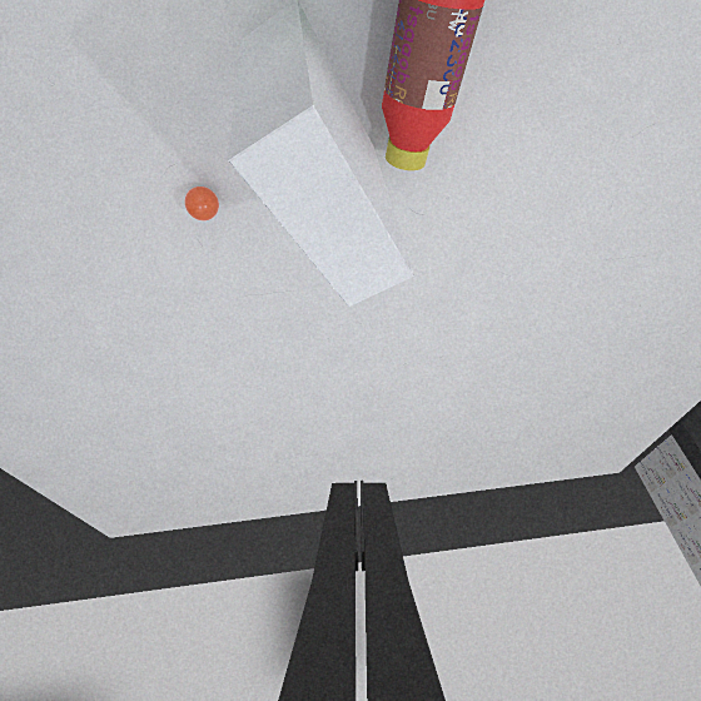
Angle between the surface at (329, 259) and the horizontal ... 0°
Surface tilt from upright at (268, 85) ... 0°
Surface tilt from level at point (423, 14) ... 37°
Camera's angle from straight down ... 52°
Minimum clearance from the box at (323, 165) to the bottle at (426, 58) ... 0.2 inches
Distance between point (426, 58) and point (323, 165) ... 4.8 inches
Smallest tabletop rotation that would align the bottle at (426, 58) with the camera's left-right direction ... 83°
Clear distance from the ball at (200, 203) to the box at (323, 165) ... 3.1 inches
